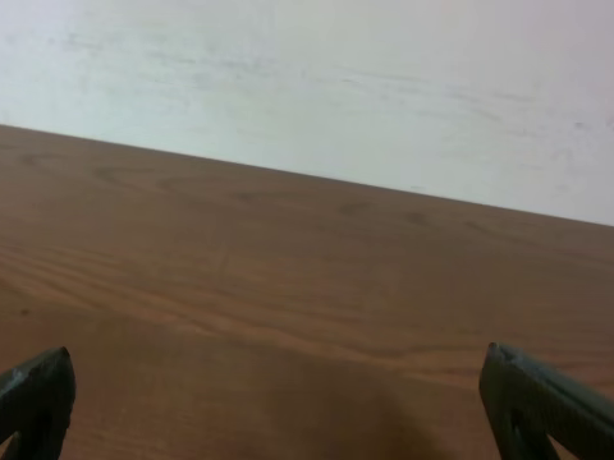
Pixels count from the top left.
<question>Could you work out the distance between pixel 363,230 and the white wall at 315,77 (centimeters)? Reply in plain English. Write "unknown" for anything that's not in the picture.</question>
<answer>21.3cm</answer>
